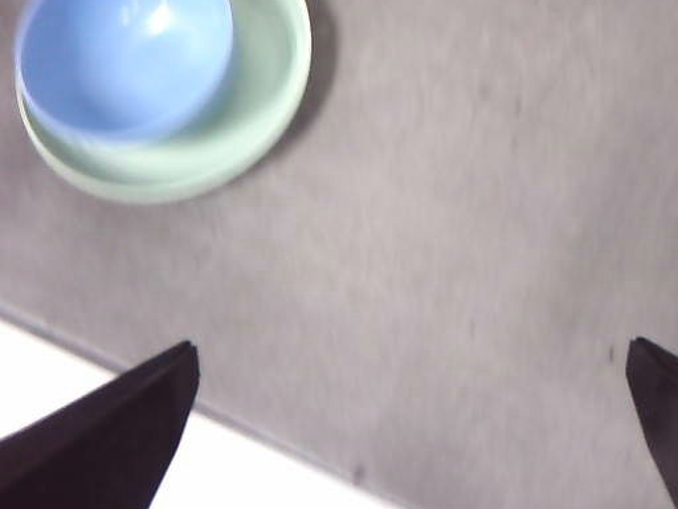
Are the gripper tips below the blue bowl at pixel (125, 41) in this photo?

yes

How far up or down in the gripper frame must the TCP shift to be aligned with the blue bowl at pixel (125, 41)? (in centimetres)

3.5 centimetres up

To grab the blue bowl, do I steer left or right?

left

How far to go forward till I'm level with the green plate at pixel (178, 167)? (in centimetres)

around 26.9 centimetres

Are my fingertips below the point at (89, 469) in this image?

no

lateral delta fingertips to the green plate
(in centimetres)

15.3 centimetres left

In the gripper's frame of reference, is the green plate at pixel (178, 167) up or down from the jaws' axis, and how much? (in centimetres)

3.9 centimetres down

